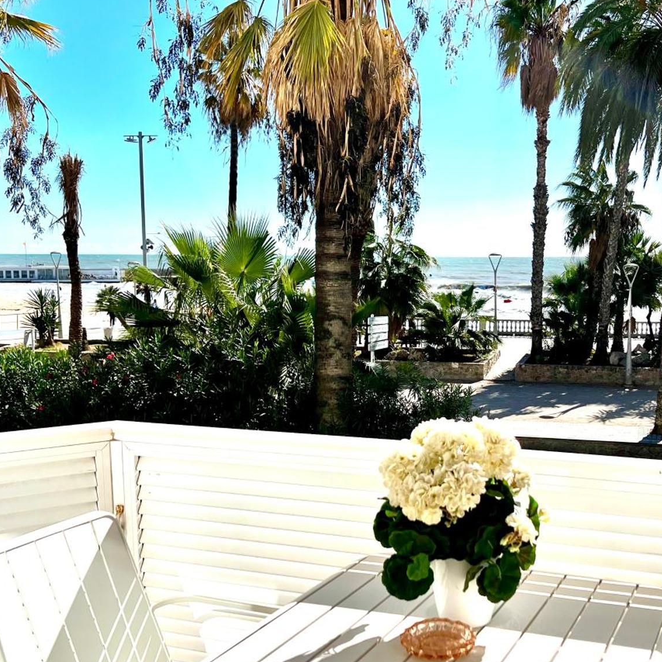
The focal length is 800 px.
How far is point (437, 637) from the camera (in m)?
1.318
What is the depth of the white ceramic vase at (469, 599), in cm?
135.8
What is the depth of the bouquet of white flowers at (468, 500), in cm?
128.8
